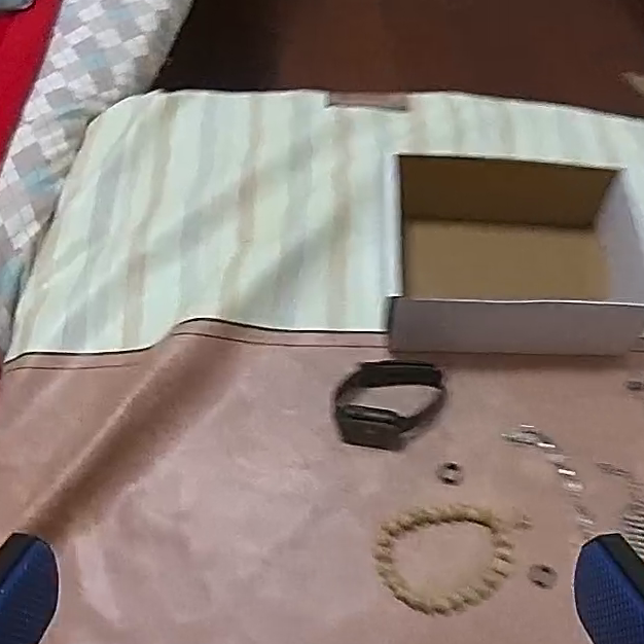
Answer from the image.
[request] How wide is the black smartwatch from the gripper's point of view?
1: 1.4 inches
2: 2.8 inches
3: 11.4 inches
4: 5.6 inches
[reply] 2
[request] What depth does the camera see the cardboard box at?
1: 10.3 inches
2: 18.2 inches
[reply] 2
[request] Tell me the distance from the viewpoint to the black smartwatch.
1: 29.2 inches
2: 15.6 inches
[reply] 2
